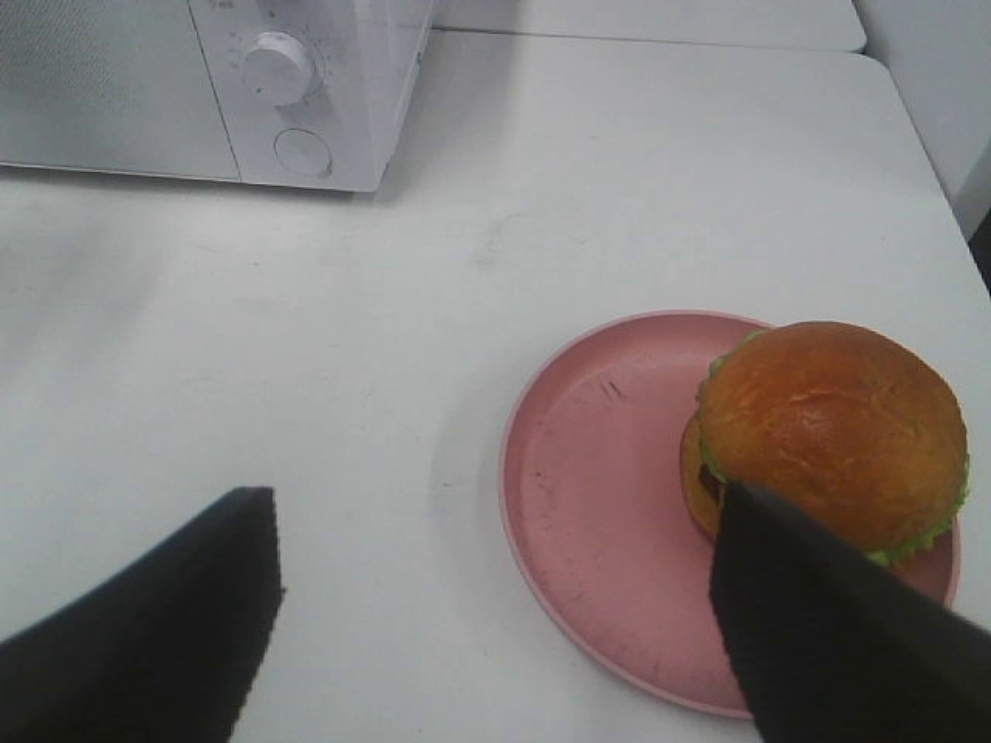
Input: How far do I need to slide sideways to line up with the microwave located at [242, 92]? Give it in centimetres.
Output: Left 14.6cm
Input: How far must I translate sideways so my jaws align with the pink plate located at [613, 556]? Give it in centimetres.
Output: Right 6.1cm
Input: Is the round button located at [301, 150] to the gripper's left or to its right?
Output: Left
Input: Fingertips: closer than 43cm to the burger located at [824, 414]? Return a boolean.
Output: True
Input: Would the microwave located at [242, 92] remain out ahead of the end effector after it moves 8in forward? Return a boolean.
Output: True
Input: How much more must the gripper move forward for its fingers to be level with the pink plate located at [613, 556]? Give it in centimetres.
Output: 20.8cm
